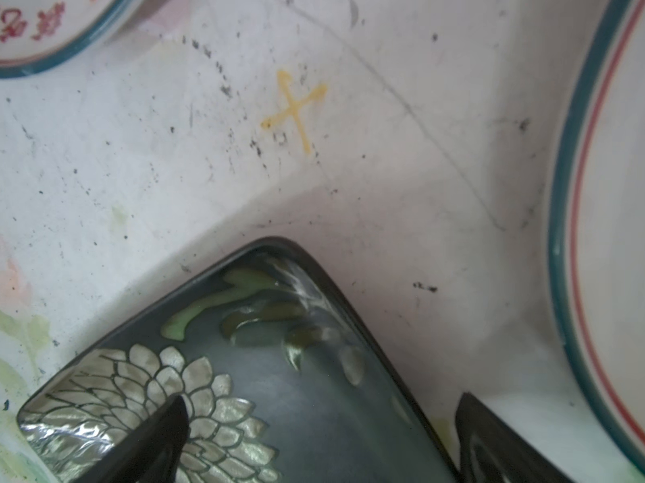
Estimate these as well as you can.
The plate at pixel (x=630, y=237) sits 3.1 inches from the camera.
Pointing the TCP at the plate at pixel (x=630, y=237) means moving it in the image up.
Centering the tool tip on the plate at pixel (x=630, y=237) calls for a sideways translation of 3.6 inches to the right.
